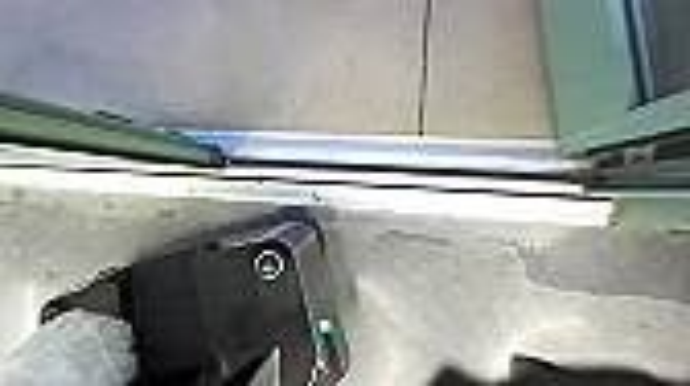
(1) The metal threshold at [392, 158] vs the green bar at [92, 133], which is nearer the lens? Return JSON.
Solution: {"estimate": "green bar"}
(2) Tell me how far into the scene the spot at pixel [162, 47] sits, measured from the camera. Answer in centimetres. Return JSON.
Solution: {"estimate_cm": 103.1}
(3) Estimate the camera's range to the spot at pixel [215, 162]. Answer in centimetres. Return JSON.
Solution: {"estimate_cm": 101.8}
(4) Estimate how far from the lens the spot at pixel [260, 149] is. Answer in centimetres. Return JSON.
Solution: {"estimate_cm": 103.1}
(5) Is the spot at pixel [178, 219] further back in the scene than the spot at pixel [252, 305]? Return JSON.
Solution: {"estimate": true}
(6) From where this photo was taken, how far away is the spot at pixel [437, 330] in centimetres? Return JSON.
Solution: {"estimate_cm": 96.1}
